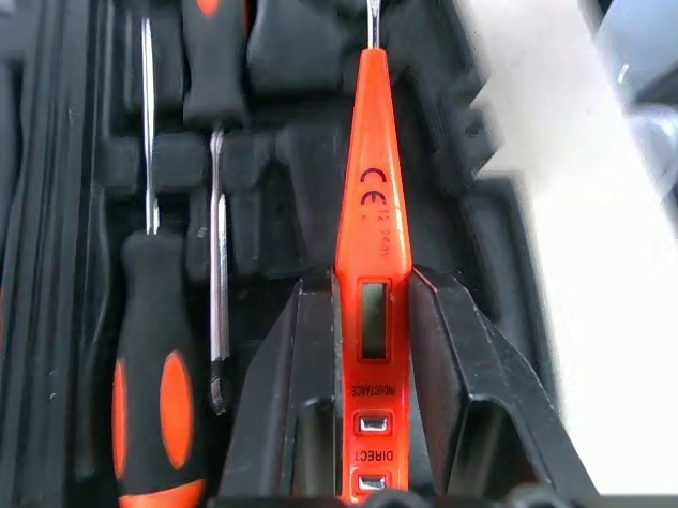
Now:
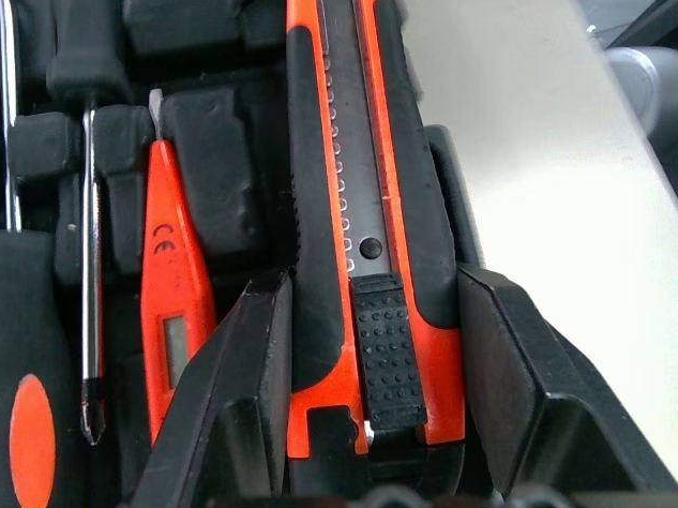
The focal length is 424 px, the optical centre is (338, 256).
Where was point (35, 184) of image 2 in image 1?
[170, 193]
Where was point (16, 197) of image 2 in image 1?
[155, 204]
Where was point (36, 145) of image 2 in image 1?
[175, 162]
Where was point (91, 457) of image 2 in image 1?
[215, 423]
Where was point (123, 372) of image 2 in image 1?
[240, 355]
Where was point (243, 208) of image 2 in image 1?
hidden
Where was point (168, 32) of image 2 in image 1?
[281, 74]
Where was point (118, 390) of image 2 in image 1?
[236, 370]
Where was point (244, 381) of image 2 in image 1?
on the gripper
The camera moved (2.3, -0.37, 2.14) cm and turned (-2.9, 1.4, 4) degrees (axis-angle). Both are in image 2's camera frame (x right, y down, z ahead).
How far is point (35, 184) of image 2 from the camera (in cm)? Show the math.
Same point in image 1: (170, 193)
Lens distortion: small
Without the rotation = (170, 193) rotated by (2.9, -1.4, -4) degrees = (152, 183)
Parallax in x = 152 - 35 = 117 px
Pixels from centre = 152 - 338 = -186 px
Depth = (focal length * move right - pixels from centre * move ahead) / parallax = (424 * 2.3 - (-186) * 2.14) / 117 = (975.2 - (-398.04)) / 117 = 1373.24 / 117 = 11.7 cm
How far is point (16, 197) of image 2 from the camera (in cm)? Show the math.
Same point in image 1: (155, 204)
Lens distortion: small
Without the rotation = (155, 204) rotated by (2.9, -1.4, -4) degrees = (137, 195)
Parallax in x = 137 - 16 = 121 px
Pixels from centre = 137 - 338 = -201 px
Depth = (focal length * move right - pixels from centre * move ahead) / parallax = (424 * 2.3 - (-201) * 2.14) / 121 = (975.2 - (-430.14)) / 121 = 1405.34 / 121 = 11.6 cm
